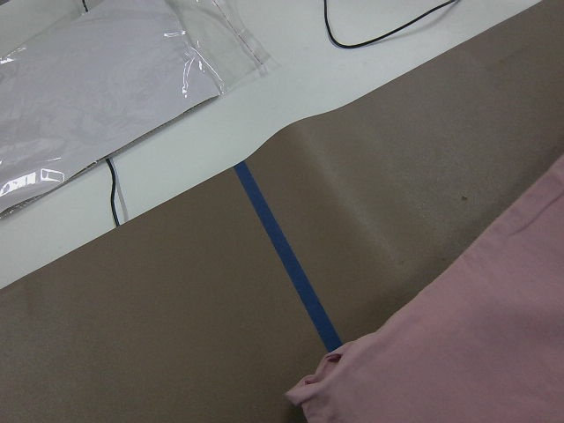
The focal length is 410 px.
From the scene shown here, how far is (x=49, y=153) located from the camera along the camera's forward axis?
53.0 cm

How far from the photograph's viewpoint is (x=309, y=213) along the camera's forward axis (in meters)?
0.29

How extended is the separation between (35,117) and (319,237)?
1.595 ft

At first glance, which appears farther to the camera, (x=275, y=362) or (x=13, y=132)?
(x=13, y=132)

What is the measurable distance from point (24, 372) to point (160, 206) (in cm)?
14.9

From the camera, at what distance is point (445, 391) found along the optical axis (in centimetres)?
22.1

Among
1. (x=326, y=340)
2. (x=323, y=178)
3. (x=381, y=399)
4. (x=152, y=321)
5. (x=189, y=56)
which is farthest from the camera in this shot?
(x=189, y=56)

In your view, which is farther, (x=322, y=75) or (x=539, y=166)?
(x=322, y=75)

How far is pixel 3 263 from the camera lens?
47.1 cm

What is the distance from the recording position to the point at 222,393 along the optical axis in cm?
24.8

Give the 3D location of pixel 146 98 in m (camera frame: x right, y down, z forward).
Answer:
(-0.178, -0.152, 0.537)

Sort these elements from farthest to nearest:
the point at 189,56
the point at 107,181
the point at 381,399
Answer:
1. the point at 189,56
2. the point at 107,181
3. the point at 381,399

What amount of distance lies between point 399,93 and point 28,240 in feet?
1.44

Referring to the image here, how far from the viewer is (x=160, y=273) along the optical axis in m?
0.30

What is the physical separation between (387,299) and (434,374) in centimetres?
4.8

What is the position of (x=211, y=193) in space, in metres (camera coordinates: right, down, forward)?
(-0.055, -0.016, 0.318)

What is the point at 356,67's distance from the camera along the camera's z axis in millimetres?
488

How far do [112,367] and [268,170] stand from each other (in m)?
0.17

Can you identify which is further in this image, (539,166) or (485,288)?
(539,166)

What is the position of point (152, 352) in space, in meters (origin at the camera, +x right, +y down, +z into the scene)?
(-0.086, 0.092, 0.270)

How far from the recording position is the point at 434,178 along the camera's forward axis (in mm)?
281

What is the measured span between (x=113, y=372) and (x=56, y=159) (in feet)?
1.16

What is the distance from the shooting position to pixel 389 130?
307mm
